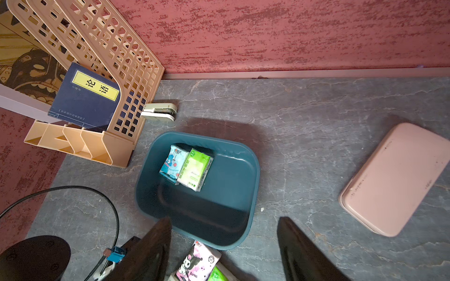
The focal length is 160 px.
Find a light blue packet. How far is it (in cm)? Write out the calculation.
Position in the image: (173, 161)
Edges: (167, 177), (180, 148)
Apparent span = √((180 − 167)² + (177 − 148)²) = 32 px
True span ≈ 6.7 cm
Distance from the camera = focal length × true span ÷ apparent span = 160 × 6.7 ÷ 32 = 33.5 cm
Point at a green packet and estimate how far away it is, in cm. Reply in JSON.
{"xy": [194, 170], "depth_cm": 33.4}
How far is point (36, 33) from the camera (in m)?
0.359
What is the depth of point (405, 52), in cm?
29.7
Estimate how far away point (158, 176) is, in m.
0.372
